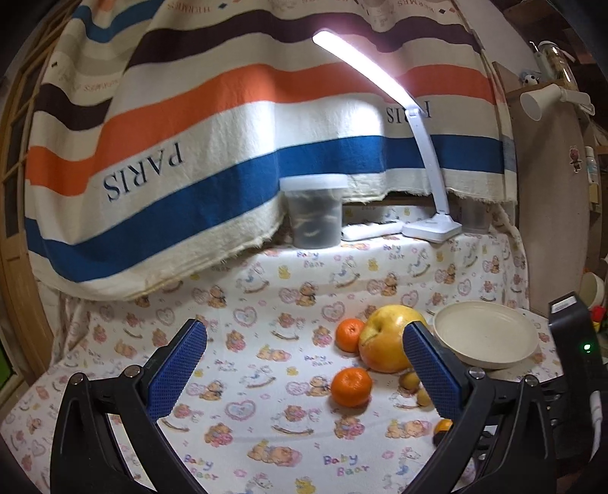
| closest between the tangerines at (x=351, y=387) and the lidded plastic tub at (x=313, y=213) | The tangerines. |
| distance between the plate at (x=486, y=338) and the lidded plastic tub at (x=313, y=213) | 0.34 m. |
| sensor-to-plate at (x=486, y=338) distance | 0.27 m. |
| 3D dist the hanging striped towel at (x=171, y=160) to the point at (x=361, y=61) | 0.27 m. |
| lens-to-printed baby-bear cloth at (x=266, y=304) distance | 0.33 m. |
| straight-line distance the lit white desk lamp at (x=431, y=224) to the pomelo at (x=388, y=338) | 0.24 m. |
